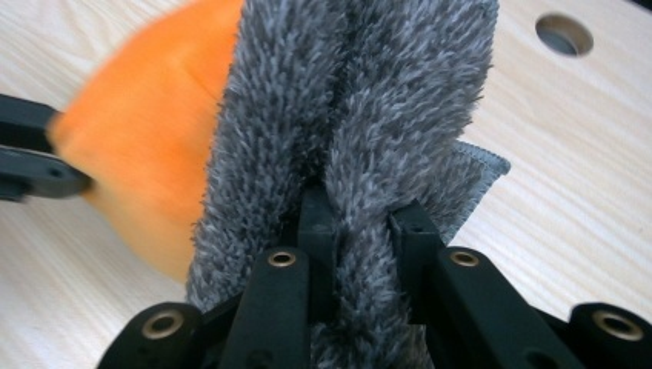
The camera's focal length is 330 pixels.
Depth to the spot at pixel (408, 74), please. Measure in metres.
Approximately 0.077 metres.
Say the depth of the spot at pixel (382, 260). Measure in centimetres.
Approximately 7.9 centimetres.
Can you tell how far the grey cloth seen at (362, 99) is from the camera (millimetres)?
Approximately 81 millimetres.
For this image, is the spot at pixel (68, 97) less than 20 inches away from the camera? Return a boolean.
True
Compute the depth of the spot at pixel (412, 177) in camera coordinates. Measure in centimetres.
Approximately 8.5 centimetres.
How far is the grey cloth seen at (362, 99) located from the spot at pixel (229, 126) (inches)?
Approximately 1.3 inches.
